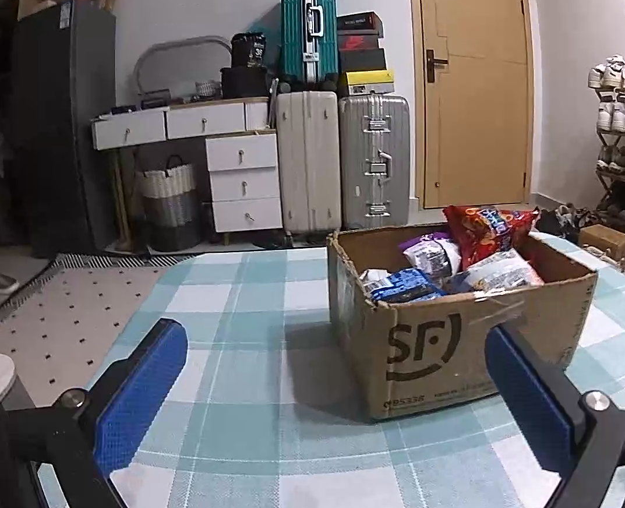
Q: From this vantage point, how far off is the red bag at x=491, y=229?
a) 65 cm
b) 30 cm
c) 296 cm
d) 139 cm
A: b
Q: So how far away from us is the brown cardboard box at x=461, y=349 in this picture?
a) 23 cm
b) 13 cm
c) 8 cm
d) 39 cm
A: a
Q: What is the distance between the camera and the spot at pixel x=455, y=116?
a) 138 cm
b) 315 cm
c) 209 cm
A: c
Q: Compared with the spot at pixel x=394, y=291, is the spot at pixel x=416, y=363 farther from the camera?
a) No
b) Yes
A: a
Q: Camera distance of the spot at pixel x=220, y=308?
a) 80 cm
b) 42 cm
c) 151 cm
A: b
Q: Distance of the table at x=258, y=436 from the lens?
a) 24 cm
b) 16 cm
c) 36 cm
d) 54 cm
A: a
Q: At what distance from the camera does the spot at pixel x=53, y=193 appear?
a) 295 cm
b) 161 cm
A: b
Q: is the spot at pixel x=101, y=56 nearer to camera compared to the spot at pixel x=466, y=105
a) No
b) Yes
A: b
